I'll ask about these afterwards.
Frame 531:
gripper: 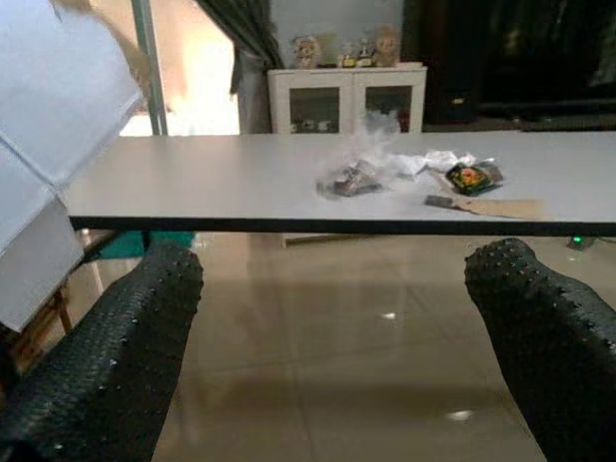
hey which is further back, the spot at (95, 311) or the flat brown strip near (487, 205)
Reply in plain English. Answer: Of the spot at (95, 311) and the flat brown strip near (487, 205), the one with the larger depth is the flat brown strip near (487, 205).
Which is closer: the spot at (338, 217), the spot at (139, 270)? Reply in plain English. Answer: Of the spot at (338, 217) and the spot at (139, 270), nearest the camera position is the spot at (139, 270).
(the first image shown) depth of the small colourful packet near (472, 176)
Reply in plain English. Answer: The small colourful packet near (472, 176) lies at roughly 58.5cm from the camera.
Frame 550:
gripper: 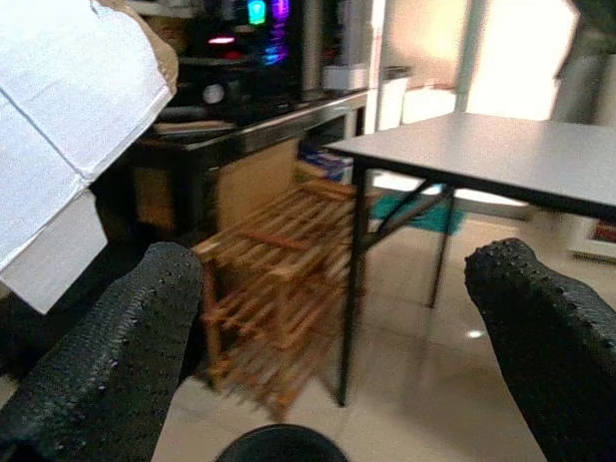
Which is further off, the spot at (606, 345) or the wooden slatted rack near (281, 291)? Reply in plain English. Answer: In terms of distance to the camera, between the spot at (606, 345) and the wooden slatted rack near (281, 291) the larger belongs to the wooden slatted rack near (281, 291).
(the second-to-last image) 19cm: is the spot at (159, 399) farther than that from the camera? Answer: no
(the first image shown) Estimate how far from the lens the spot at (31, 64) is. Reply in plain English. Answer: From the lens, the spot at (31, 64) is about 18.2cm away.
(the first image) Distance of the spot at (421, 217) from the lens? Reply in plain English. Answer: From the lens, the spot at (421, 217) is about 51.3cm away.
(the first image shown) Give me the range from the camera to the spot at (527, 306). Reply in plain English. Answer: The distance between the lens and the spot at (527, 306) is 7.9cm.
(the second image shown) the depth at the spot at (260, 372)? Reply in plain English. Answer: The camera is separated from the spot at (260, 372) by 110.9cm.
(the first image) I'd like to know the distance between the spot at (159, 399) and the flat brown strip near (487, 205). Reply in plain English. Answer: As the crow flies, the spot at (159, 399) to the flat brown strip near (487, 205) is 54.2cm.
